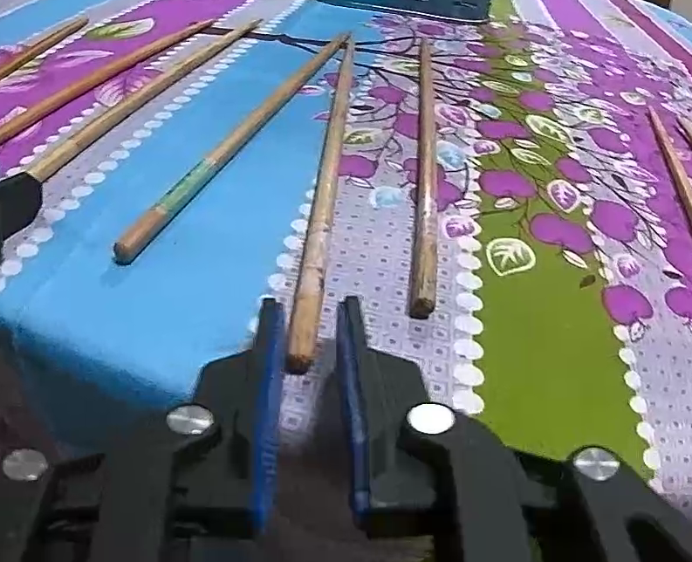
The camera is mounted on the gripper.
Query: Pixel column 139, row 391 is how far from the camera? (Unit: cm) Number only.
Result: 12.2
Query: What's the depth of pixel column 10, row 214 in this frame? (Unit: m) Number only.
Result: 0.145
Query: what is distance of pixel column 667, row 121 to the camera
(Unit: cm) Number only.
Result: 27.9
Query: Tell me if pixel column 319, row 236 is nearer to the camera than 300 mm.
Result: Yes
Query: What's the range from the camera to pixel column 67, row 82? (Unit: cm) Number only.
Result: 23.8
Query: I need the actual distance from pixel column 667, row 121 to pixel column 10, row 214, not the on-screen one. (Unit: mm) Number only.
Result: 343
